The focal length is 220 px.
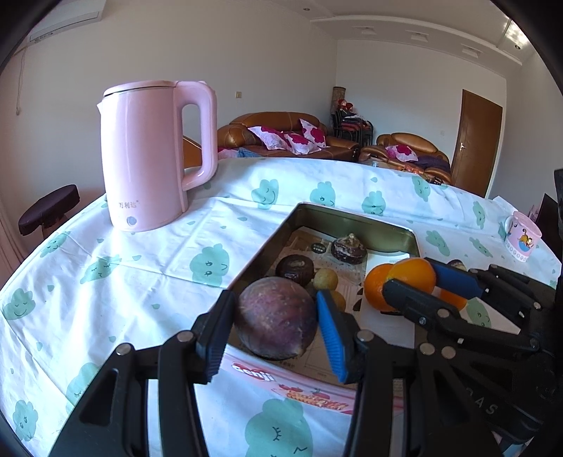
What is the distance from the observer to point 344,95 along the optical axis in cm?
347.9

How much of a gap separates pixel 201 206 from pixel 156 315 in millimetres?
212

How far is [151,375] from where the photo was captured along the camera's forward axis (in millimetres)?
60

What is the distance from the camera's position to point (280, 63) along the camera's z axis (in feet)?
7.67

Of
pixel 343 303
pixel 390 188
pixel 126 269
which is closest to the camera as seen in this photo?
pixel 343 303

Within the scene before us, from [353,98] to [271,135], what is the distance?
271.4cm

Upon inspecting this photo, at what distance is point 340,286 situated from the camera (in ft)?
0.68

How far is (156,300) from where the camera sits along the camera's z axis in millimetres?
177

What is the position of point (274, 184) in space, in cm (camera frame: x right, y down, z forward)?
(-0.1, -9.5, 35.4)

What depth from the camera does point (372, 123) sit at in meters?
3.40

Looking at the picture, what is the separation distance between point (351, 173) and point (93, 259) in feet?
1.42

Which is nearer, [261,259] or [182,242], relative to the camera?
[261,259]

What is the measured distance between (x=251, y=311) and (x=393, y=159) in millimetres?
3300

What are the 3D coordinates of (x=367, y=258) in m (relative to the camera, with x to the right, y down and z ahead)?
(0.111, 0.022, 0.244)

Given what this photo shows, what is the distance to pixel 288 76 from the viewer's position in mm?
2562

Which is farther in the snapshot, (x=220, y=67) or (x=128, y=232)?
(x=220, y=67)

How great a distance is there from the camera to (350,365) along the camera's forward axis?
2.54 inches

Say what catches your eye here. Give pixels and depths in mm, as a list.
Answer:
- purple fruit (276, 322): 96 mm
- desk (141, 267): 211 mm
